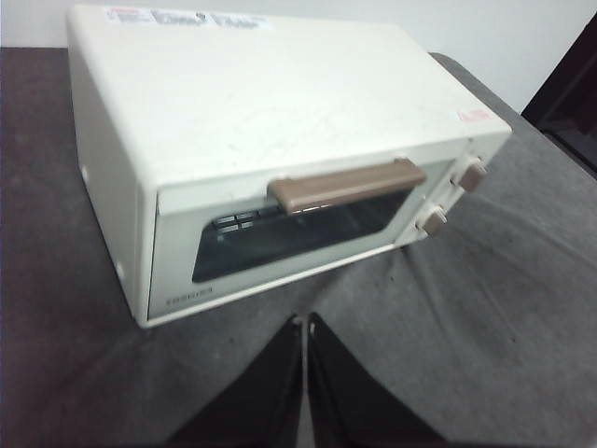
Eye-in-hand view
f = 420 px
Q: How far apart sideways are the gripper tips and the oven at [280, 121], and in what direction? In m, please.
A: 0.020 m left to line up with the oven at [280, 121].
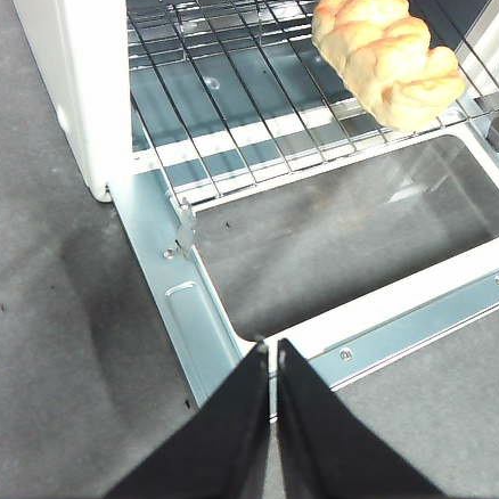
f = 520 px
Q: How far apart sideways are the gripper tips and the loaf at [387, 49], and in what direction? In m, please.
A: 0.066 m right to line up with the loaf at [387, 49].
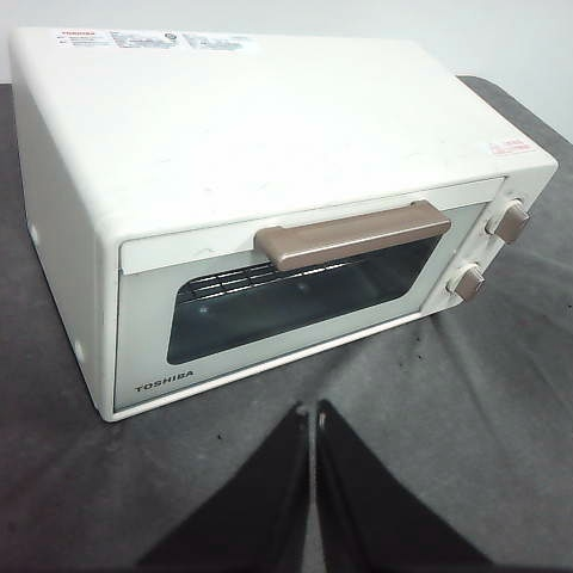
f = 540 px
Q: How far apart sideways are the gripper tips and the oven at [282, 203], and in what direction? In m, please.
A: 0.018 m left to line up with the oven at [282, 203].
